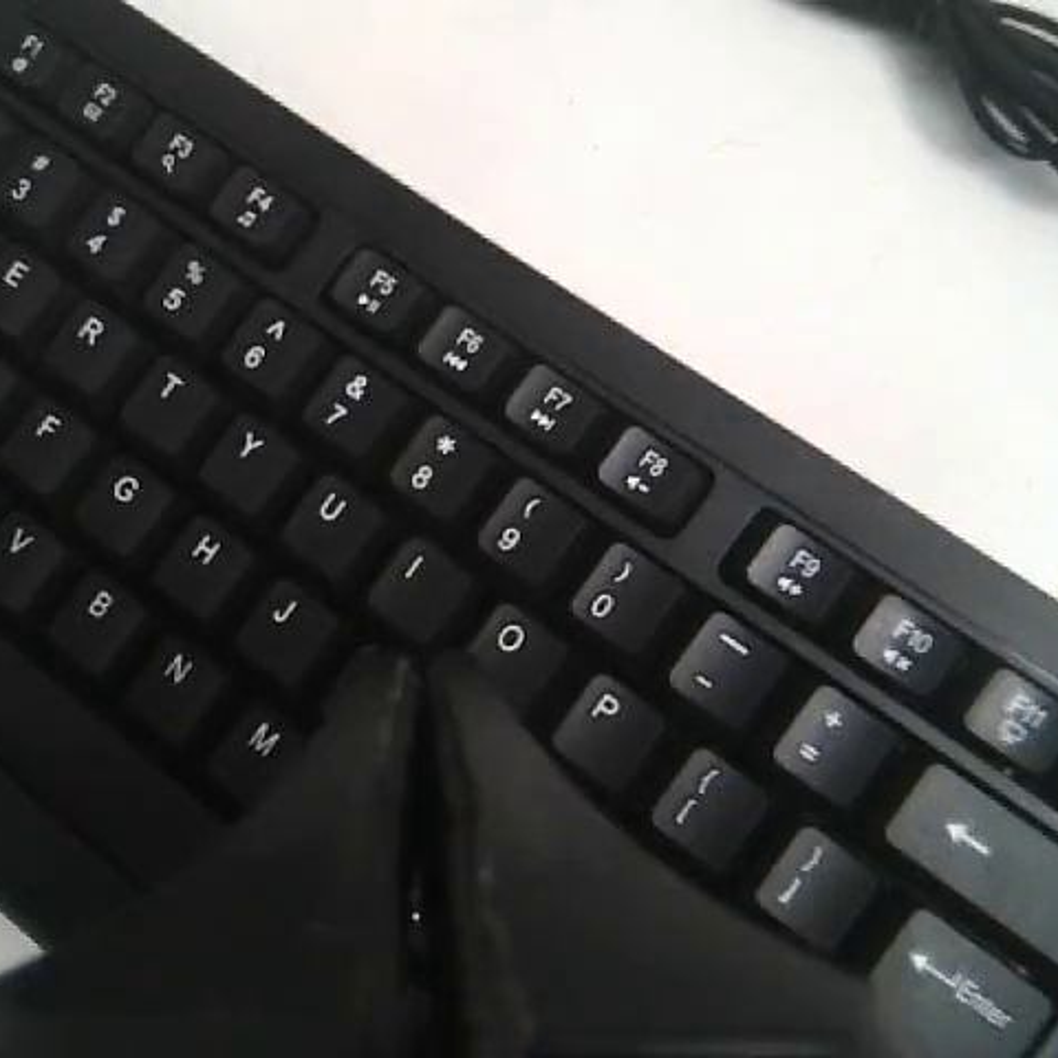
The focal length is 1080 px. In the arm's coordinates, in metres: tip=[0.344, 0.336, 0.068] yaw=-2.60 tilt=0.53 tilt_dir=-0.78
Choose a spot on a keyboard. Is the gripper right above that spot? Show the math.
Keyboard: pixel (36, 397)
Spot straight below the gripper: (462, 746)
Gap right in the image ≈ -0.080 m
Gap up in the image ≈ 0.061 m
Image right, in the arm's axes = (cos(yaw), sin(yaw)) = (cos(-2.60), sin(-2.60)) = (-0.857, -0.516)
Image up, in the arm's axes = (-sin(yaw), cos(yaw)) = (0.516, -0.857)
Move = gap right · image right + gap up · image up = -0.080 · (-0.857, -0.516) + 0.061 · (0.516, -0.857) = (0.100, -0.011) m
Goal = tip + move = (0.344, 0.336) + (0.100, -0.011) = (0.444, 0.325) m
Distance to move = √(0.100² + (-0.011)²) = 0.101 m
Lined up (within 0.02 m)? 0.101 ≥ 0.02, so no
